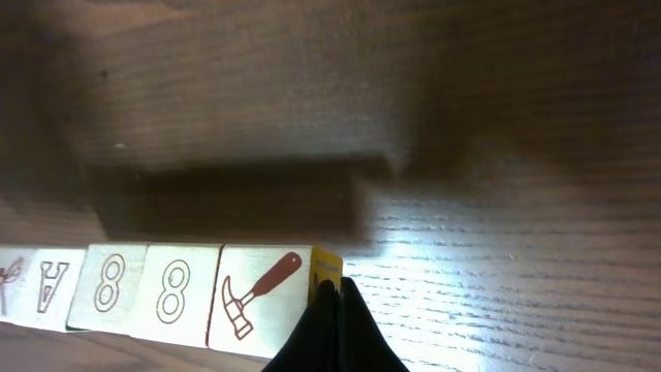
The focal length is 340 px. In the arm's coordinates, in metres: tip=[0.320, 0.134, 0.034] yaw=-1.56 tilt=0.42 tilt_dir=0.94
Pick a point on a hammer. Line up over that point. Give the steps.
Hammer: pixel (287, 265)
Where the gripper would land: (363, 253)
Error right in the picture ≈ -0.012 m
Error up in the picture ≈ 0.011 m, ignoring height (the point only appears below the landing spot because of the viewpoint)
Picture right, in the arm's axes = (cos(yaw), sin(yaw)) = (cos(-1.56), sin(-1.56)) = (0.011, -1.000)
Picture up, in the arm's axes = (-sin(yaw), cos(yaw)) = (1.000, 0.011)
Move = error right × picture right + error up × picture up = -0.012 × (0.011, -1.000) + 0.011 × (1.000, 0.011) = (0.011, 0.012) m
New position = tip + move = (0.320, 0.134) + (0.011, 0.012) = (0.331, 0.146) m
Distance to move = √(0.011² + 0.012²) = 0.016 m
Lined up to begin with (within 0.02 m)? 0.016 < 0.02, so yes
